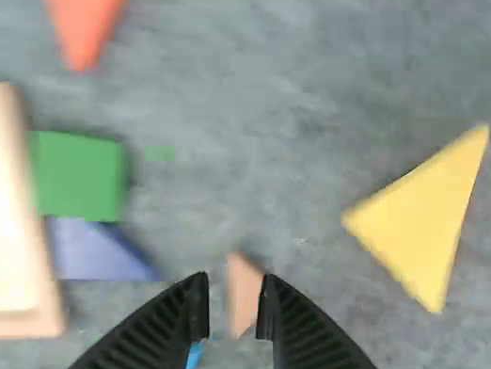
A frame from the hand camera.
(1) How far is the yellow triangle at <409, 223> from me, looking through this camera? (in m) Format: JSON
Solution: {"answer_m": 0.204}
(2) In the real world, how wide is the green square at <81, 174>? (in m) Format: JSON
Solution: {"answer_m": 0.039}
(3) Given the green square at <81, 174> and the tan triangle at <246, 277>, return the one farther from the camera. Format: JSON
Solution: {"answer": "tan triangle"}
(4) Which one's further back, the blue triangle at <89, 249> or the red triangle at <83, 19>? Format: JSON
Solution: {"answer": "blue triangle"}
